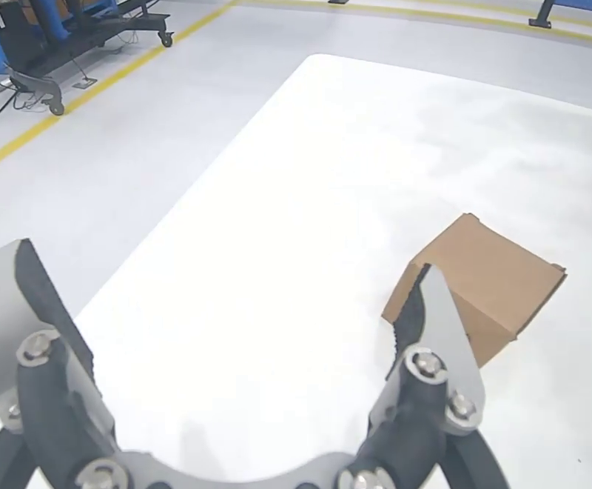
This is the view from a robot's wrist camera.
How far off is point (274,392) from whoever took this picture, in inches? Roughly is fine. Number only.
11
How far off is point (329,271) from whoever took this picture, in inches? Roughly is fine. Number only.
14
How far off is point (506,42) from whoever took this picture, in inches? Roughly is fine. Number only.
92
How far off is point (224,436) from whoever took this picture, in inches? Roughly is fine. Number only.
10
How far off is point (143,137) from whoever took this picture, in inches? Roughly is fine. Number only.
62
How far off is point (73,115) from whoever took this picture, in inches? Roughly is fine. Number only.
67
